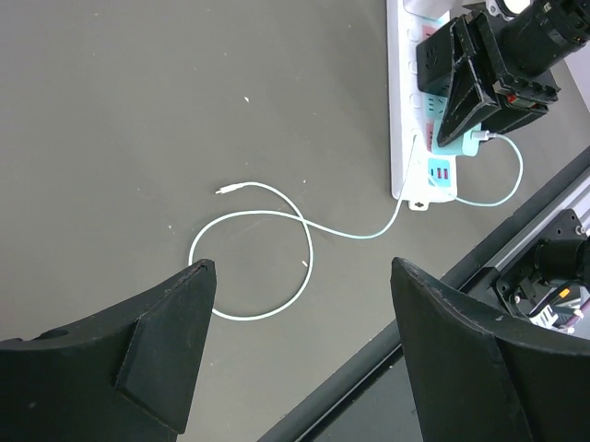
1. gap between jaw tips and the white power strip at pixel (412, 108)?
~34.2 cm
